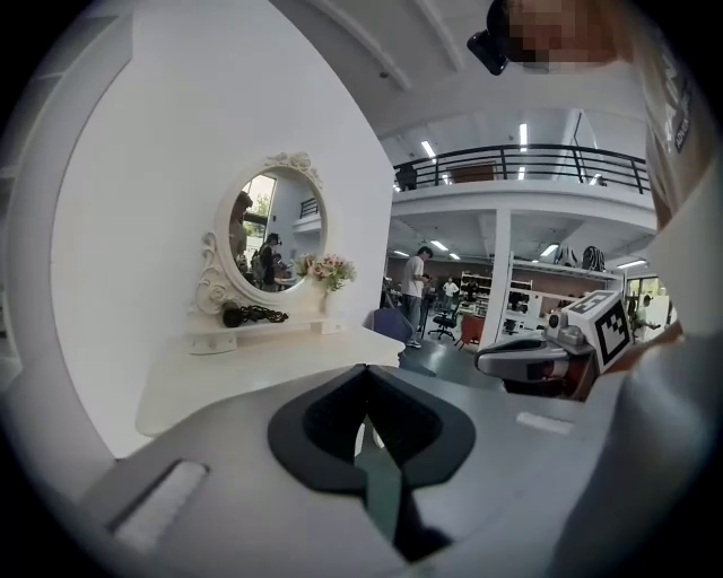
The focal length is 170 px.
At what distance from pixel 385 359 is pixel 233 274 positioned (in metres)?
0.702

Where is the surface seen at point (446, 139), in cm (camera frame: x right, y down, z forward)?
(227.4, -397.5, 346.8)

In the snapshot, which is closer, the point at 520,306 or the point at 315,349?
the point at 315,349

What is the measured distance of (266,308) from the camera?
0.617 metres

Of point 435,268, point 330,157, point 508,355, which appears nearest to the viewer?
point 508,355

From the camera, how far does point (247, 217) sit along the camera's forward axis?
0.586 meters

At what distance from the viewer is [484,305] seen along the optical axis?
3.996 meters

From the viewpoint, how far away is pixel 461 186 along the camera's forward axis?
2.338 m

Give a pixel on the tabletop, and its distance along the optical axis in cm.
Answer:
[261,367], 46.2 cm

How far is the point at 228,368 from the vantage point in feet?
1.340

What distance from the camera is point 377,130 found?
3.605m

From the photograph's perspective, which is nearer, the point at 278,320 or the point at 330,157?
the point at 278,320

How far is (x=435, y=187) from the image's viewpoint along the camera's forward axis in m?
2.662

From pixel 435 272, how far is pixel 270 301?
5873 mm

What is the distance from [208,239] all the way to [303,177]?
0.496m

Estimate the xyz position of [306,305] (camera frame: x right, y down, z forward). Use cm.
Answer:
(-28.0, 9.4, 83.8)

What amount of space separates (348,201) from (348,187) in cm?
8.5

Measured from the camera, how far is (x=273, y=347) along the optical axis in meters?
0.604
